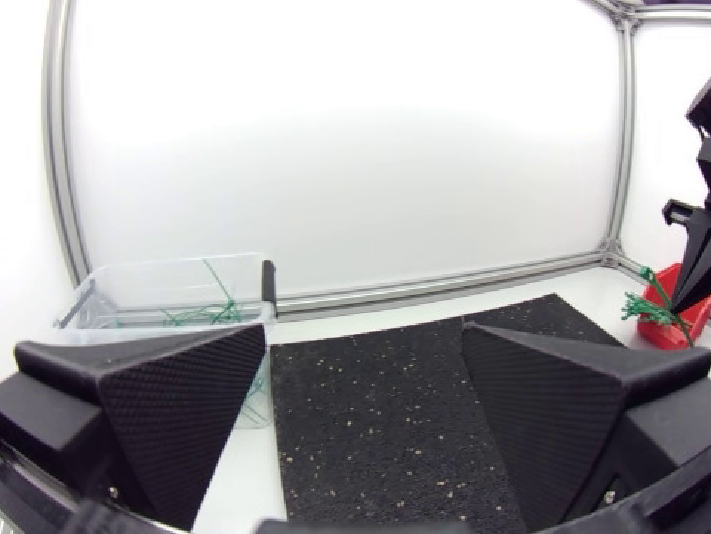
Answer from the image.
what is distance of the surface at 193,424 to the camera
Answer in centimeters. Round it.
7 centimetres.
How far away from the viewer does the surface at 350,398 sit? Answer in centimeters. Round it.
42 centimetres.
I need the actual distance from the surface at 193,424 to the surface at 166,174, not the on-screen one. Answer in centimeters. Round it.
54 centimetres.
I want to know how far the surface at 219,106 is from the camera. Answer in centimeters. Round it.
47 centimetres.
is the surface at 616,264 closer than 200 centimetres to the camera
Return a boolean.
True
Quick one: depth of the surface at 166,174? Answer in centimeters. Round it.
49 centimetres.
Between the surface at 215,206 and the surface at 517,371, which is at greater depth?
The surface at 215,206.
